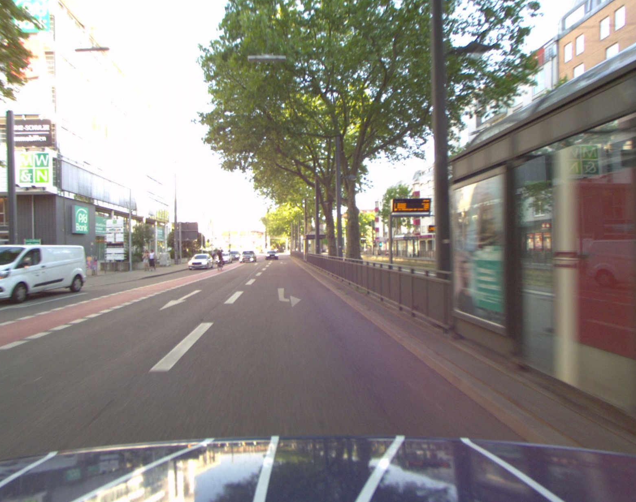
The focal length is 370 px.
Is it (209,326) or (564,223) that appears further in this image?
(209,326)

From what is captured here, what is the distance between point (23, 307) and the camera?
36.2 feet

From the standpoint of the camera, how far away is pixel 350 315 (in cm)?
912

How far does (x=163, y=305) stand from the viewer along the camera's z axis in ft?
36.7

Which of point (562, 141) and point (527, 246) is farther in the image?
point (527, 246)

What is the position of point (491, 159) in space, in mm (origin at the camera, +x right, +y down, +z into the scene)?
(1935, -1045, 4512)

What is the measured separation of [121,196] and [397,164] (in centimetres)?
3213

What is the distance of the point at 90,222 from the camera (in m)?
35.4

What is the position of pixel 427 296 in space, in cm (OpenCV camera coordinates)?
(180, 77, 657)

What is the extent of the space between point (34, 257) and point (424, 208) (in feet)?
50.5

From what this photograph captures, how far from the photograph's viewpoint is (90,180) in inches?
1377

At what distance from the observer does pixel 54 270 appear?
42.3ft

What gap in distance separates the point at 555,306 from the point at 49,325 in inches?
389

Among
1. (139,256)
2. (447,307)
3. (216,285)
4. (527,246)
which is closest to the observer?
(527,246)

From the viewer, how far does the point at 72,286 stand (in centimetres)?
1407

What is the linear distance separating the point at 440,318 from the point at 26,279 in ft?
42.4

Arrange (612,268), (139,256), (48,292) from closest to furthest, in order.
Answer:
(612,268), (48,292), (139,256)

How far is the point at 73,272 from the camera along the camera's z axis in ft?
46.3

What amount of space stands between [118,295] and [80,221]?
24625 millimetres

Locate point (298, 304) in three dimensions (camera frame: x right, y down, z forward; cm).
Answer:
(-66, 159, 1098)

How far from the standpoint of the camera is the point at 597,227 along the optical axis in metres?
3.51

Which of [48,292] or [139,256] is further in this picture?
[139,256]

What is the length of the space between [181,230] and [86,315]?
33109mm
